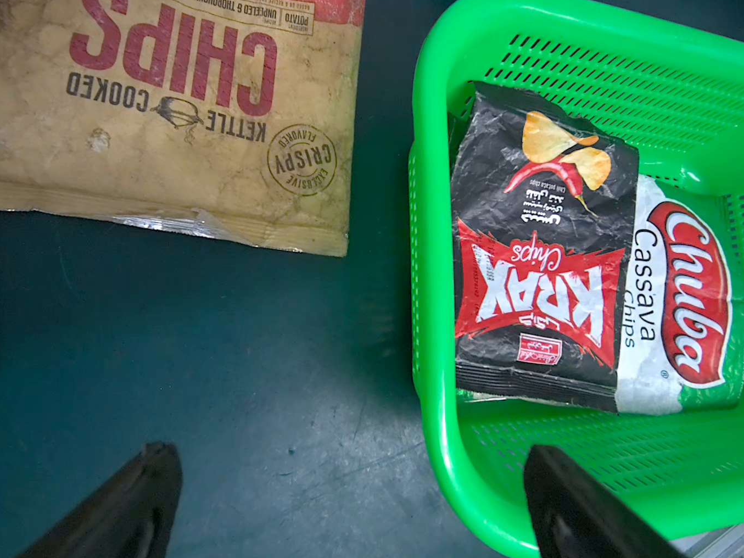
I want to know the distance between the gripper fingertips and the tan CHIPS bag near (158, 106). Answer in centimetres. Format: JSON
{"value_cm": 20.9}

